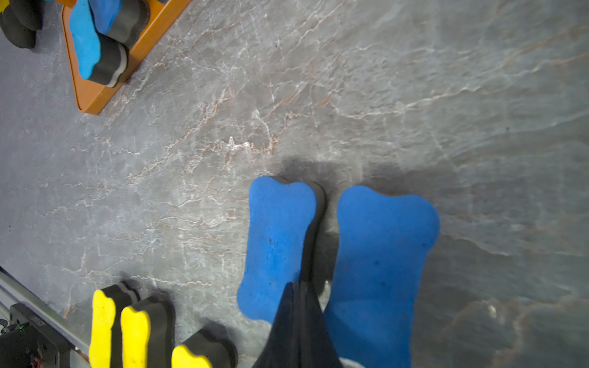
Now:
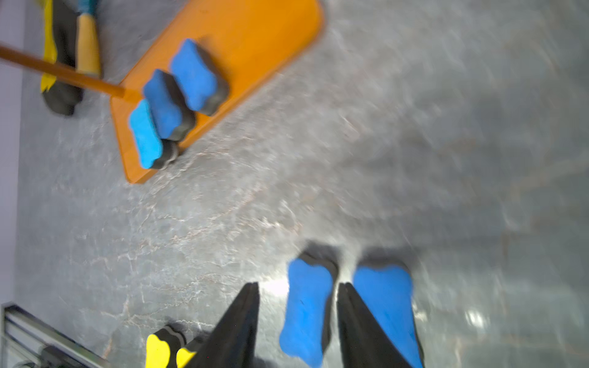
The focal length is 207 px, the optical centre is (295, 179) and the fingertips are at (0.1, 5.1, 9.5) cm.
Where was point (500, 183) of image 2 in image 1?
out of view
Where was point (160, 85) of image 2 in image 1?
out of view
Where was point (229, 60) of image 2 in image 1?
out of view
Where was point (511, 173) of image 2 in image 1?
out of view
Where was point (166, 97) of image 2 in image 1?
out of view
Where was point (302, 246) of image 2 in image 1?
[277, 170]
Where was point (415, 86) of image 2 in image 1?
out of view
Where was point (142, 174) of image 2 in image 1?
[93, 98]
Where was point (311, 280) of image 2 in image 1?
[285, 208]
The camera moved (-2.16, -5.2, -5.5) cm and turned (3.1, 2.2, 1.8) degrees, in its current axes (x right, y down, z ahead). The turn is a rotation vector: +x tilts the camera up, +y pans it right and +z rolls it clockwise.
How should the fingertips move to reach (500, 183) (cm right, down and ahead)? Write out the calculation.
In image 1: out of view, so can't triangulate
Estimated depth: about 13.0 cm
Right of the camera = (x - centre x) * depth / focal length = (500 - 295) * 13.0 / 207 = 12.9 cm
Down from the camera = (y - centre y) * depth / focal length = (183 - 179) * 13.0 / 207 = 0.3 cm
From the fingertips = (right, down, depth) - fingertips = (12.9, 0.3, 13.0) - (0.1, 5.1, 9.5) = (12.8, -4.8, 3.5) cm
Would the fingertips close on that exact spot? no
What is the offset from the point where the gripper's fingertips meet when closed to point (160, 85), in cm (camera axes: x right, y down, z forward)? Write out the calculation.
In image 1: out of view, so can't triangulate
Estimated depth: about 21.6 cm
Right of the camera: about -14.1 cm
Down from the camera: about -9.1 cm
From the fingertips = (right, down, depth) - fingertips = (-14.1, -9.1, 21.6) - (0.1, 5.1, 9.5) = (-14.2, -14.2, 12.1) cm
Would the fingertips close on that exact spot? no
